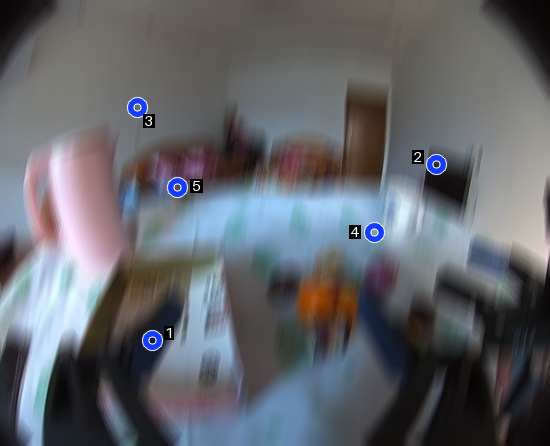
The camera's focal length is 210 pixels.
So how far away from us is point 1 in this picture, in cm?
about 6.9 centimeters

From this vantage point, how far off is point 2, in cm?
about 137.9 centimeters

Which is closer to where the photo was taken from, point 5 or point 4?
point 4

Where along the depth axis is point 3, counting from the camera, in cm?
about 206.3 centimeters

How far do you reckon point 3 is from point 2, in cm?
about 356.4 centimeters

